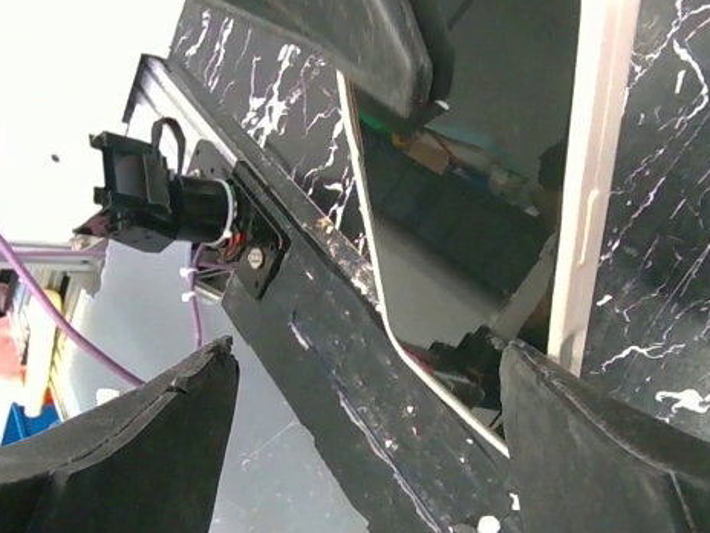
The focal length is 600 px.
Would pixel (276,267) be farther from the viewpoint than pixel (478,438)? Yes.
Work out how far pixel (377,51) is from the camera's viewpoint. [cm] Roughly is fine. 12
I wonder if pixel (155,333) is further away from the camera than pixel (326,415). Yes.
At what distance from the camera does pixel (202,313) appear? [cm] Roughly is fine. 63
